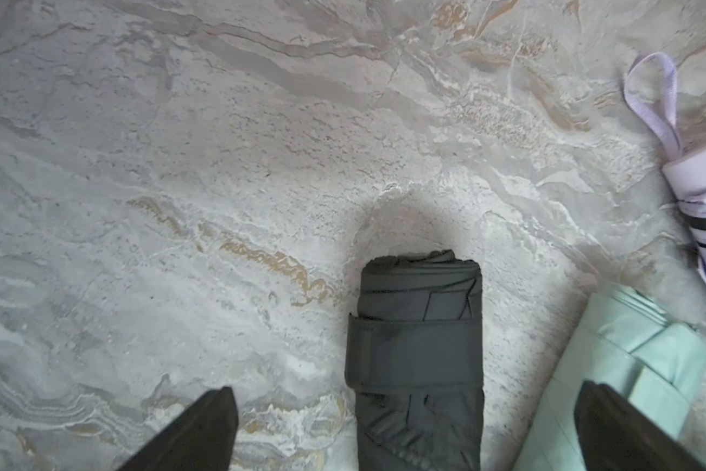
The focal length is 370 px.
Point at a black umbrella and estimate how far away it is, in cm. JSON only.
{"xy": [415, 366], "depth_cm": 17.7}
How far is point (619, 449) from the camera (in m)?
0.08
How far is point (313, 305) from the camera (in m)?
0.20
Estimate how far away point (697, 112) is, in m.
0.25
